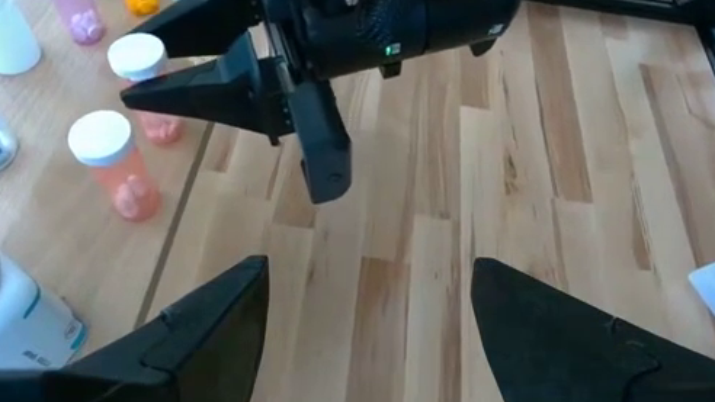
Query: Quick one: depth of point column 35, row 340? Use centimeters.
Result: About 17.8 cm.
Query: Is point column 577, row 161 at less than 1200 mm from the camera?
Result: Yes.
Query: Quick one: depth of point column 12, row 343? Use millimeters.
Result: About 167 mm from the camera.
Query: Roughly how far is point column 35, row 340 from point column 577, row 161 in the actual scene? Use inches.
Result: Roughly 19.1 in in a straight line.
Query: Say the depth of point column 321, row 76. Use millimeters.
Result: The depth is 236 mm.
